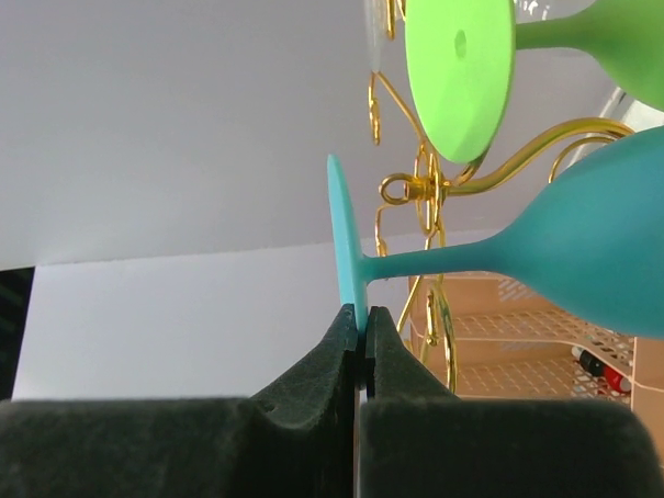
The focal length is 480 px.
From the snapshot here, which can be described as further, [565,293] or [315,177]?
[315,177]

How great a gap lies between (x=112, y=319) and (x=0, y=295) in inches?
87.53

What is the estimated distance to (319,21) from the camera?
0.493 meters

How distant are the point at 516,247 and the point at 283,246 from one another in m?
0.793

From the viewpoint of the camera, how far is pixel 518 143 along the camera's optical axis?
2.236ft

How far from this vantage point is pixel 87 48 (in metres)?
0.520

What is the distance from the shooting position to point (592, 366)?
610mm

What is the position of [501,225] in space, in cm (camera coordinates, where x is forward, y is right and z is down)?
(90.6, 33.3, -4.6)

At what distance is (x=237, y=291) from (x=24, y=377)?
0.369 metres

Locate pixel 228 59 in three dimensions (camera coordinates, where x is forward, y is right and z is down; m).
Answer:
(0.537, -0.111, -0.207)

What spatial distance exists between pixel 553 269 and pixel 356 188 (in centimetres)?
63.6

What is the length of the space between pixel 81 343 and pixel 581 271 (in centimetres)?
89.8

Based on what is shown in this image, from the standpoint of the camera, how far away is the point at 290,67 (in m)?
0.545

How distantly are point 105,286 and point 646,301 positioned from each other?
92.7 cm

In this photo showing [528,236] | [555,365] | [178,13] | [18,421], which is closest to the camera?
[18,421]

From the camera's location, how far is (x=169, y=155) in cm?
67.5

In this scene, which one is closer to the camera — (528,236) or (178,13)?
(528,236)

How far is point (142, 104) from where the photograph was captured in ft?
1.945

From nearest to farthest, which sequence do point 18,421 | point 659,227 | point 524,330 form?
point 18,421, point 659,227, point 524,330

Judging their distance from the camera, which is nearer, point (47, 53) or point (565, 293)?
point (565, 293)

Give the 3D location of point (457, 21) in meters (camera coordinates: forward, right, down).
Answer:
(0.152, 0.041, -0.075)

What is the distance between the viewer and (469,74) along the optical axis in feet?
0.488

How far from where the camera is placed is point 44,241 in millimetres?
862
